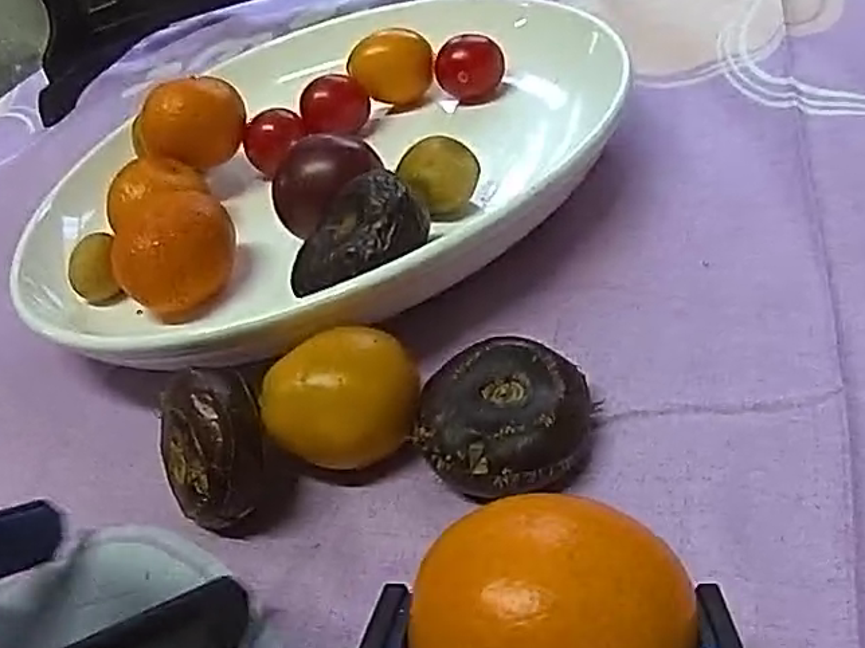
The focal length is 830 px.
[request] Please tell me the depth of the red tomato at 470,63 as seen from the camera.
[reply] 0.326 metres
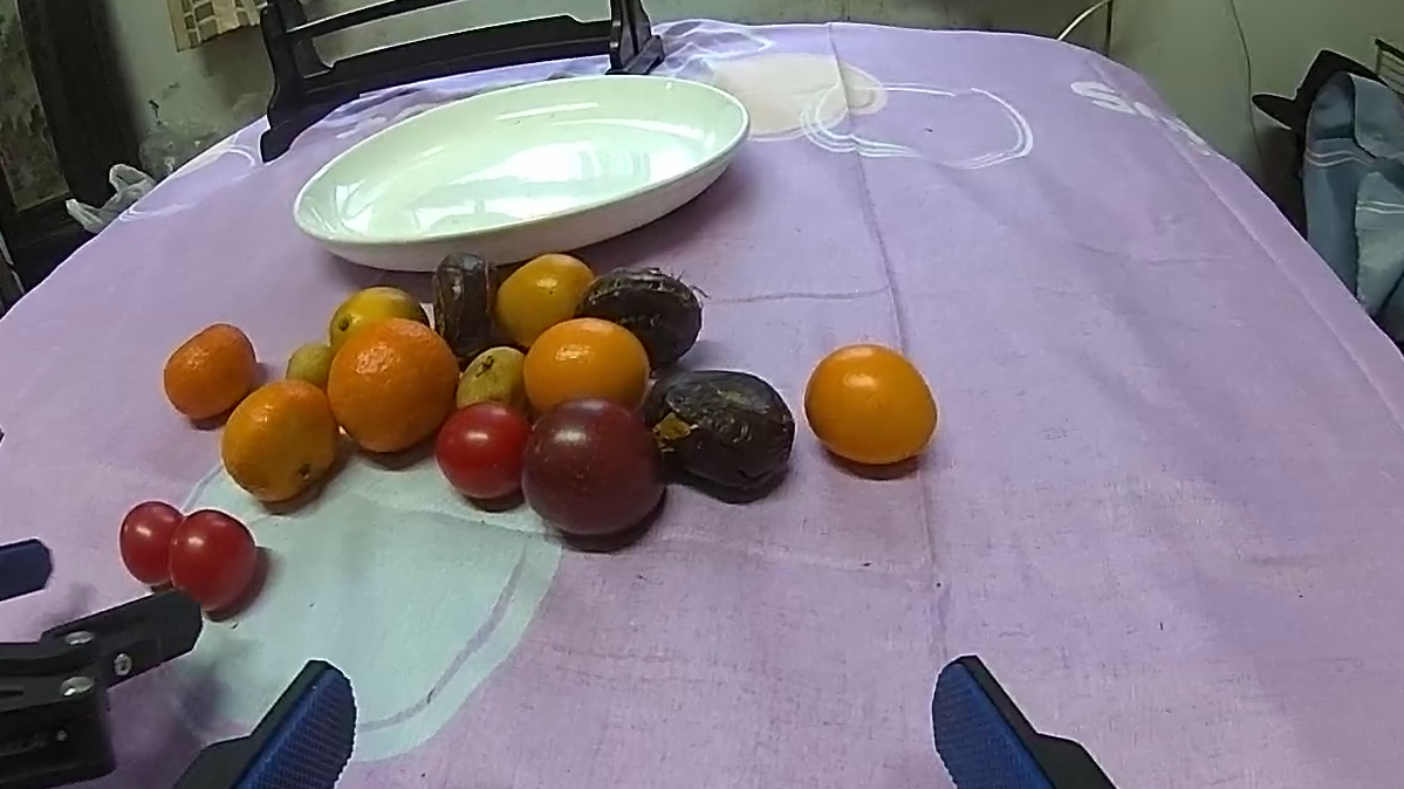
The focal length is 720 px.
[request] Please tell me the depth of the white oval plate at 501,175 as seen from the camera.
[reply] 0.401 metres
